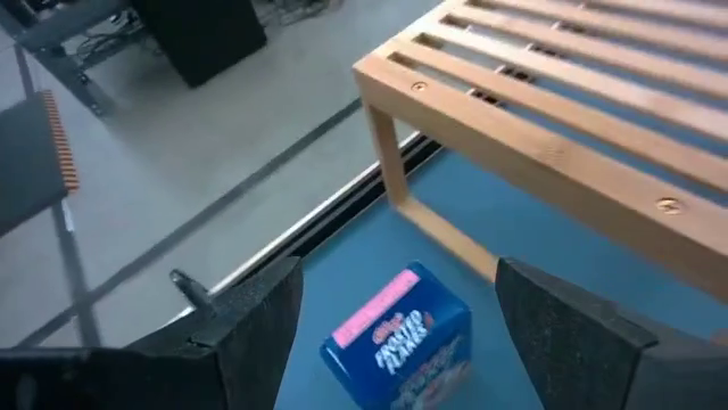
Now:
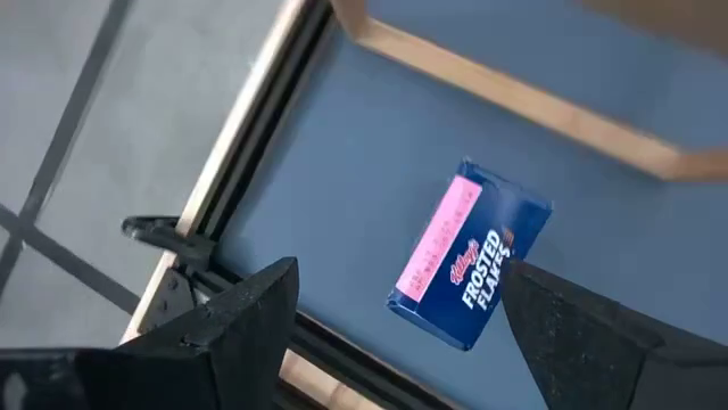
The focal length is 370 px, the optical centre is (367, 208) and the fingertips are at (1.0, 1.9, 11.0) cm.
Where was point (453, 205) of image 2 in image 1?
[395, 286]
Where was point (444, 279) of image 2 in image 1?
[368, 336]
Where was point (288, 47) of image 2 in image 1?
[346, 198]
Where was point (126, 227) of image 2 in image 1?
[173, 274]
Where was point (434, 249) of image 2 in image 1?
[370, 312]
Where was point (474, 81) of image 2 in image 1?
[463, 249]
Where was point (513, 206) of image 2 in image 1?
[438, 300]
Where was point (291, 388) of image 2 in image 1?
out of view
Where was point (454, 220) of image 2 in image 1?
[392, 295]
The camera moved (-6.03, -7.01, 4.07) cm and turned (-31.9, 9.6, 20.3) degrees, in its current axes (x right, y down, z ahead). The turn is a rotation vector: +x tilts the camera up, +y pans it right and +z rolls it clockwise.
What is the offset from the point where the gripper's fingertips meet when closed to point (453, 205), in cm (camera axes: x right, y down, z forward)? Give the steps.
In image 1: (395, 286)
Lens distortion: small
Without the rotation = (395, 286) rotated by (31.9, -9.6, -20.3) degrees = (321, 73)
Disparity in x = 321 − 453 = -132 px
Pixels from centre = 321 − 367 = -46 px
Depth = (focal length × move right − pixels from centre × move ahead) ÷ disparity = (370 × (-6.03) − (-46) × 4.07) ÷ (-132) = (-2231.1 − (-187.22)) ÷ (-132) = -2043.88 ÷ (-132) = 15.5 cm
Right of the camera = (x − centre x) × depth ÷ focal length = (453 − 367) × 15.5 ÷ 370 = 3.6 cm
Down from the camera = (y − centre y) × depth ÷ focal length = (205 − 208) × 15.5 ÷ 370 = -0.1 cm
Offset = (right, down, depth) − fingertips = (3.6, -0.1, 15.5) − (1.0, 1.9, 11.0) = (2.6, -2.0, 4.5) cm
Would closing now pinch that exact spot? no
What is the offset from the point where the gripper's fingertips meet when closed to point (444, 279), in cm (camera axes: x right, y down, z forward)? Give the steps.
In image 1: (368, 336)
Lens distortion: small
Without the rotation = (368, 336) rotated by (31.9, -9.6, -20.3) degrees = (313, 131)
Disparity in y = 131 − 279 = -148 px
Pixels from centre = 131 − 208 = -77 px
Depth = (focal length × move down − pixels from centre × move ahead) ÷ disparity = (370 × (-7.01) − (-77) × 4.07) ÷ (-148) = (-2593.7 − (-313.39)) ÷ (-148) = -2280.31 ÷ (-148) = 15.4 cm
Right of the camera = (x − centre x) × depth ÷ focal length = (444 − 367) × 15.4 ÷ 370 = 3.2 cm
Down from the camera = (y − centre y) × depth ÷ focal length = (279 − 208) × 15.4 ÷ 370 = 3.0 cm
Offset = (right, down, depth) − fingertips = (3.2, 3.0, 15.4) − (1.0, 1.9, 11.0) = (2.2, 1.1, 4.4) cm
Would closing now pinch that exact spot? no
